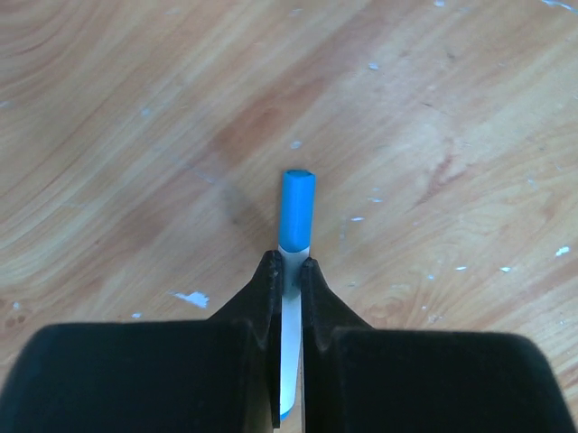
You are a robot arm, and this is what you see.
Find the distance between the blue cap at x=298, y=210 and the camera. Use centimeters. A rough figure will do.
13 cm
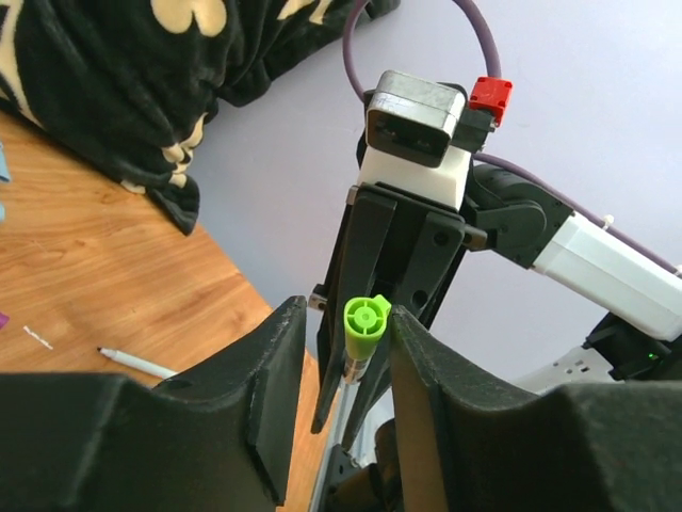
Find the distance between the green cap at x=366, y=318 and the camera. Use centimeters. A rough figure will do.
11 cm
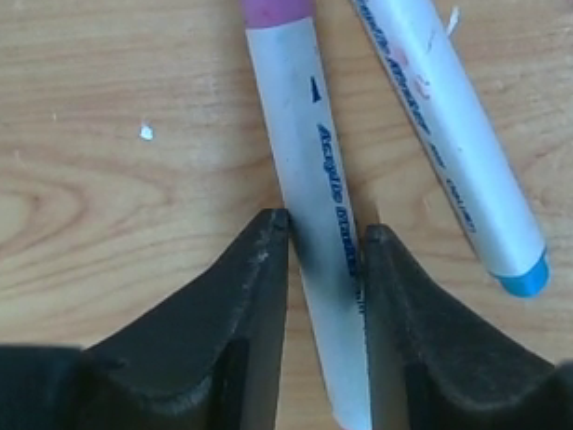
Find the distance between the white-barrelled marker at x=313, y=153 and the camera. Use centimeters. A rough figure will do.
14 cm
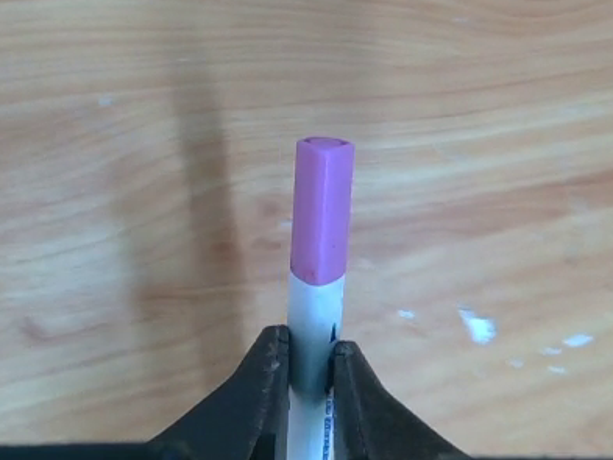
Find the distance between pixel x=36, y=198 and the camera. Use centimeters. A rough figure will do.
17 cm
